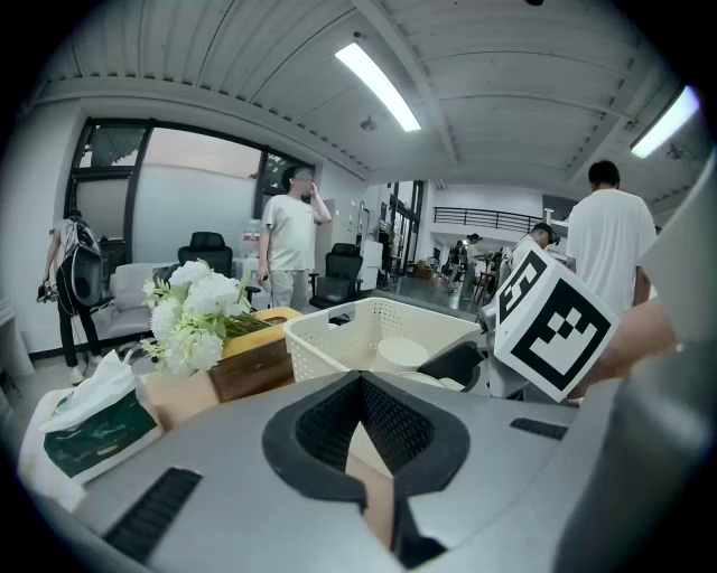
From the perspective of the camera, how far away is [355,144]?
2.354 metres

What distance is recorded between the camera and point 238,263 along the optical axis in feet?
5.662

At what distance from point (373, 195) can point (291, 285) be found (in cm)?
329.3

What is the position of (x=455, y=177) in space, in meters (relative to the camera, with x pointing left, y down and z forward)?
(-1.677, -1.933, 2.361)

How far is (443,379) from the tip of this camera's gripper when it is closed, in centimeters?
13.6

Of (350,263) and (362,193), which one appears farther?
(362,193)

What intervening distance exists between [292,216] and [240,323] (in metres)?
1.247

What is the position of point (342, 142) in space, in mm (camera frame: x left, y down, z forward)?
(258, -2460, 2301)

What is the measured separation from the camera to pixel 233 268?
1.812 metres

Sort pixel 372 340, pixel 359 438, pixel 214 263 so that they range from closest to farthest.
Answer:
pixel 359 438
pixel 372 340
pixel 214 263

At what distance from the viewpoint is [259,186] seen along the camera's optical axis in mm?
2073

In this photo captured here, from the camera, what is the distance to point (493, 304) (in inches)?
5.00

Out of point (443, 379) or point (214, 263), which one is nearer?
point (443, 379)

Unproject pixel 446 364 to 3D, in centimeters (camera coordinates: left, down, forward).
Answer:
(-11.0, 9.3, 18.6)

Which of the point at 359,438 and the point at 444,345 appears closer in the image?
the point at 359,438

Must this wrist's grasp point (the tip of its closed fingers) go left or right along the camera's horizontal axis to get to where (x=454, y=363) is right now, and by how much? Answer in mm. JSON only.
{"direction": "right", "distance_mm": 108}

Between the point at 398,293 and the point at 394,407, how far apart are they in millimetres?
3640

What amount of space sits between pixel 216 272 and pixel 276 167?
197.7 cm

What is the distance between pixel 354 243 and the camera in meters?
2.932

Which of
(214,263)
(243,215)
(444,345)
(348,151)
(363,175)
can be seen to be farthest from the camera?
(363,175)

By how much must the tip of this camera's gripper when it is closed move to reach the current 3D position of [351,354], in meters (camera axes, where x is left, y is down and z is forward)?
(0.021, 0.078, 0.221)

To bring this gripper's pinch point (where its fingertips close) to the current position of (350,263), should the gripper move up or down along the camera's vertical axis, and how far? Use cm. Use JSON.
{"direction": "up", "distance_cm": 38.8}

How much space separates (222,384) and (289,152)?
3.216 meters

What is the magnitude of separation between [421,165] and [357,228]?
1.729 meters

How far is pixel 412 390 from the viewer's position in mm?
77

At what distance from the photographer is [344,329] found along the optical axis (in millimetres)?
306

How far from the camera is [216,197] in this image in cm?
169.8
